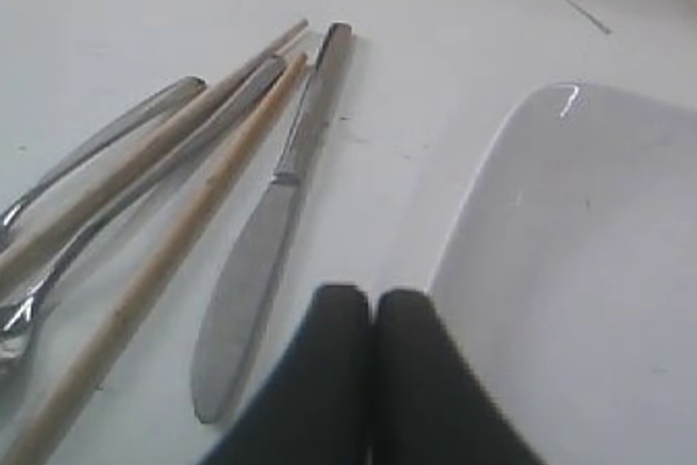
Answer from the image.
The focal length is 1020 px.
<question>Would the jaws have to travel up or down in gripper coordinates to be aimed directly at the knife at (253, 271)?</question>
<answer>Down</answer>
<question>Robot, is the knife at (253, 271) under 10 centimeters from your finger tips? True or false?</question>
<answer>False</answer>
